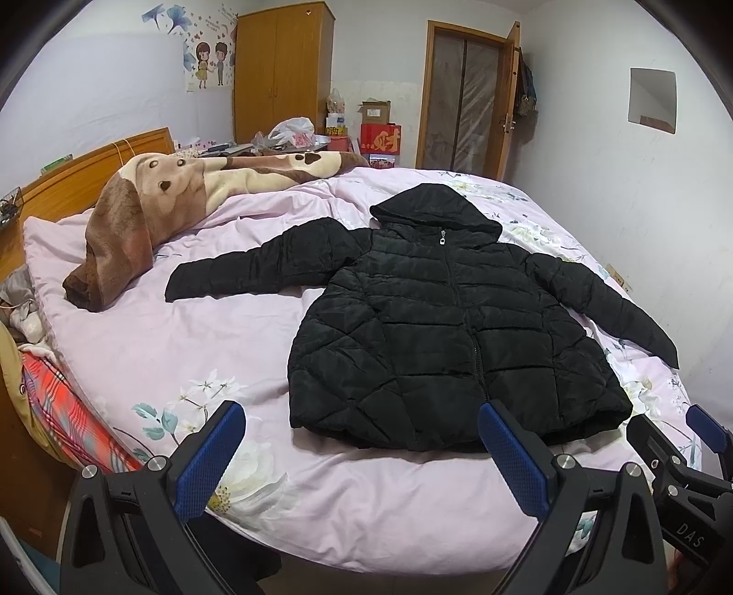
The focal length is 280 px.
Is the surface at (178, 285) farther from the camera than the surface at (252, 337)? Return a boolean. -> true
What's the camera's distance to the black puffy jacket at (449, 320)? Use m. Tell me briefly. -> Depth: 0.409 m.
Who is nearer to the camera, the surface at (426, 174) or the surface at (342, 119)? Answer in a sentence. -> Pretty sure it's the surface at (426, 174).
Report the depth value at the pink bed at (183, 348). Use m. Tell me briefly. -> About 0.389 m from the camera.
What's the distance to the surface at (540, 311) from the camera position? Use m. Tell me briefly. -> 0.441 m from the camera.
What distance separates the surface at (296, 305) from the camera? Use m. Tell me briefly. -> About 0.484 m from the camera.
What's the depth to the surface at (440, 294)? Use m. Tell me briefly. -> Approximately 0.477 m.
